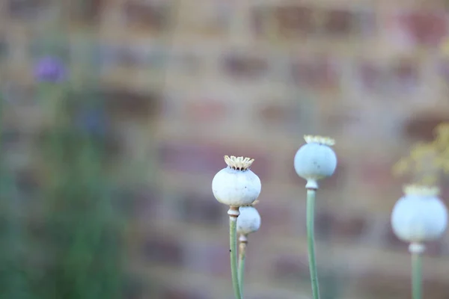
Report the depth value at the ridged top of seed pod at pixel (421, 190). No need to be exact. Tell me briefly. 717 mm.
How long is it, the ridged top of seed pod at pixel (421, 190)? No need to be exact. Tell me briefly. Around 30 mm long.
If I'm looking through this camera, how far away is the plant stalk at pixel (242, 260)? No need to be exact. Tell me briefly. It's roughly 722 mm from the lens.
